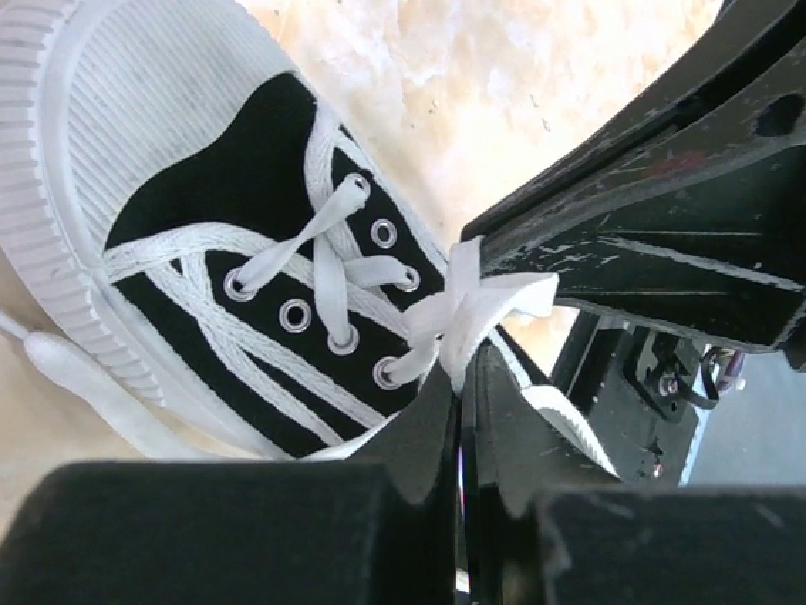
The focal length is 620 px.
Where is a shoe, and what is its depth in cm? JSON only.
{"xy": [225, 256], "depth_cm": 15.6}
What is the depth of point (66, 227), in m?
0.139
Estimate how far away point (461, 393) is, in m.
0.113
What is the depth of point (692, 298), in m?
0.155
